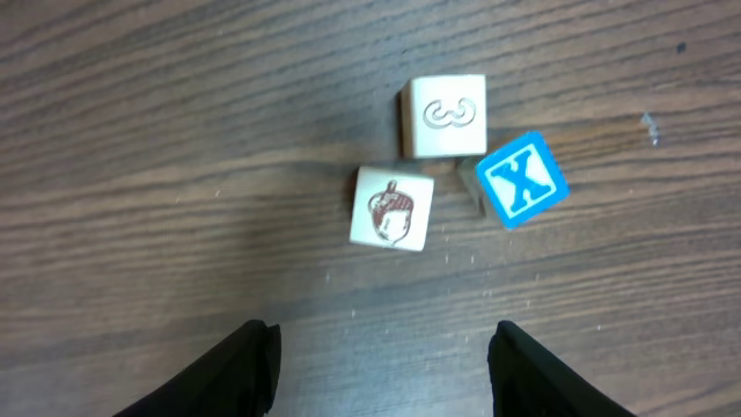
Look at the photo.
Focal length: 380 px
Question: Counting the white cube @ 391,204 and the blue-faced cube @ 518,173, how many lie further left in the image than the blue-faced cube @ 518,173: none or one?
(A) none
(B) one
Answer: B

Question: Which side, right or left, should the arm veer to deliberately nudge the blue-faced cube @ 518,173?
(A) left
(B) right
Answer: B

